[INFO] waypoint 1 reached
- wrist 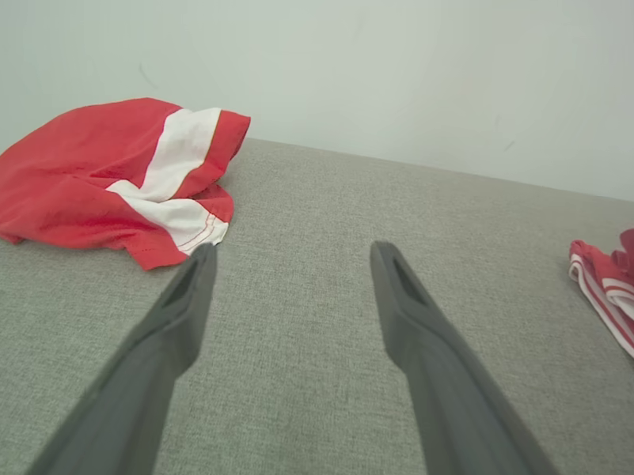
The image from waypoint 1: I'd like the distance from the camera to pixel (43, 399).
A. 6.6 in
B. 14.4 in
A
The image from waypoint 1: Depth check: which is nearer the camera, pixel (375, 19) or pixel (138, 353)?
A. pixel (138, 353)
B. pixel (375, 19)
A
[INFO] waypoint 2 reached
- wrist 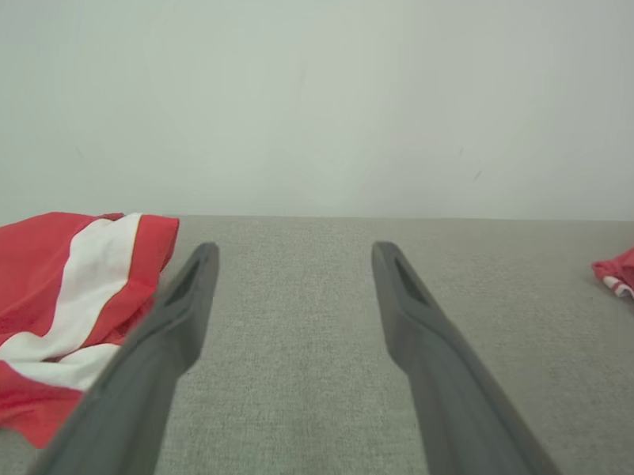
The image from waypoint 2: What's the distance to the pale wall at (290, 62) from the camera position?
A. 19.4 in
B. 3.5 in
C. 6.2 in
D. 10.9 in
A
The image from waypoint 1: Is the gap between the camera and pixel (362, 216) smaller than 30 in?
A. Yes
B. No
A
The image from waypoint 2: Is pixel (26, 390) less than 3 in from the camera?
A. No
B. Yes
A
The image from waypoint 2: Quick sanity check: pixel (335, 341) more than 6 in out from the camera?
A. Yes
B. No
A
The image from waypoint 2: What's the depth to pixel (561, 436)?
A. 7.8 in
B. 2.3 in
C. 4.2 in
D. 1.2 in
A
